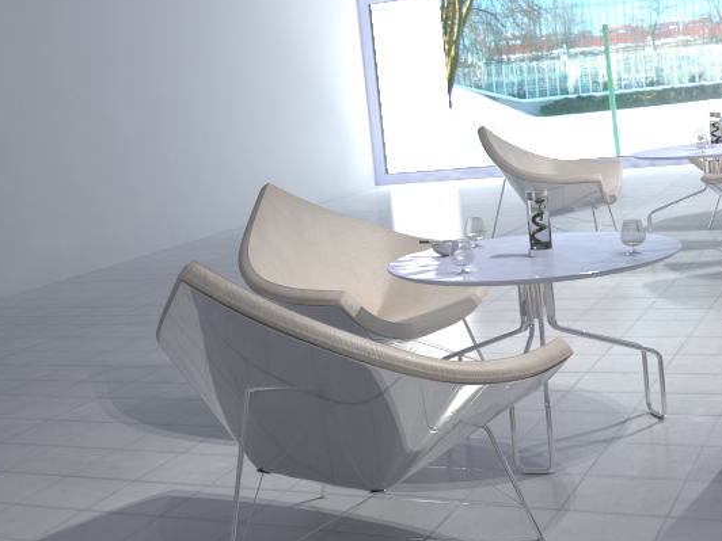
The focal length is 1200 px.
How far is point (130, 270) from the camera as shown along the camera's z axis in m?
8.08

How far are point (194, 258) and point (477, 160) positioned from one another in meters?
6.24

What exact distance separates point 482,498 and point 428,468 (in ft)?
0.98

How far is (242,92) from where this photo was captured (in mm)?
10220

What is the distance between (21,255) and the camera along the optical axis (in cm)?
758

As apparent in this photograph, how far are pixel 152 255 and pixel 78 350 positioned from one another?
3.30m

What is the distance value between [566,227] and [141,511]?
522 centimetres

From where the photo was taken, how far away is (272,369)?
2.43 metres

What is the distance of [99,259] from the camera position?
27.4 feet

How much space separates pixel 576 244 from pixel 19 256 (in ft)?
16.0

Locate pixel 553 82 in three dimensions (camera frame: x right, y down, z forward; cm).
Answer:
(211, -209, 1343)

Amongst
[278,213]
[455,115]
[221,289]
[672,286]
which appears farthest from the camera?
[455,115]

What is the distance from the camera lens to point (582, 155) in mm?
13456

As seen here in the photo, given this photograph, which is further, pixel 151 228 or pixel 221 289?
pixel 151 228

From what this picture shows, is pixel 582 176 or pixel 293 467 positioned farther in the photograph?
pixel 582 176

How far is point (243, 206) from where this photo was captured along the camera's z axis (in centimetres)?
1019

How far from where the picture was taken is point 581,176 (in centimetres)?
645

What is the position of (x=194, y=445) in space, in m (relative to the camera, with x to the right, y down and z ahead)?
(-0.53, 0.55, 3.81)

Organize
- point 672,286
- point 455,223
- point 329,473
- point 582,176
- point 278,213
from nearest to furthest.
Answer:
point 329,473, point 278,213, point 672,286, point 582,176, point 455,223

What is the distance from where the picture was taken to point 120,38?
8622 millimetres

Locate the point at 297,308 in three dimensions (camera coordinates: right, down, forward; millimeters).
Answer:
(-195, 116, 3696)

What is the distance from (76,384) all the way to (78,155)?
364 centimetres
